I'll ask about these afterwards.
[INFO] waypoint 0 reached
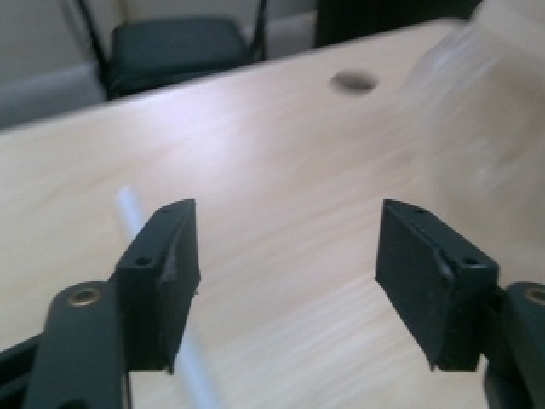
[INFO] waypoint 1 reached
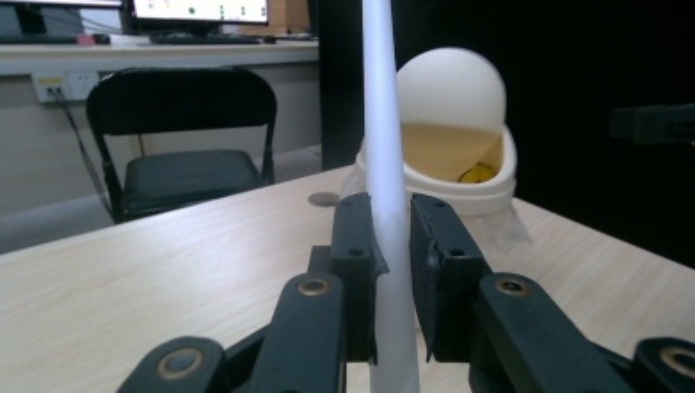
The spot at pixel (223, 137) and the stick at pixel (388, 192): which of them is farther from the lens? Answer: the spot at pixel (223, 137)
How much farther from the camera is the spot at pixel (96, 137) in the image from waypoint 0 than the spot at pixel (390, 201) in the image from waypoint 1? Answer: 219 mm
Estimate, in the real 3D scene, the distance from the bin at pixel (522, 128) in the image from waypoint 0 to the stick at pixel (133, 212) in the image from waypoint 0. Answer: 235 mm
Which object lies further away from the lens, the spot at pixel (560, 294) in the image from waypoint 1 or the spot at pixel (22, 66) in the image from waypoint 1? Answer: the spot at pixel (22, 66) in the image from waypoint 1
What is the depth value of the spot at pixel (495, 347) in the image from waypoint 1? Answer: 63 mm
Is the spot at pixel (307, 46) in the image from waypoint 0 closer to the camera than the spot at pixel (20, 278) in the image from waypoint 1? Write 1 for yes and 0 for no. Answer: 0
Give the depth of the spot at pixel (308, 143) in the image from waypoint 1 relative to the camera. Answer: 2114 mm
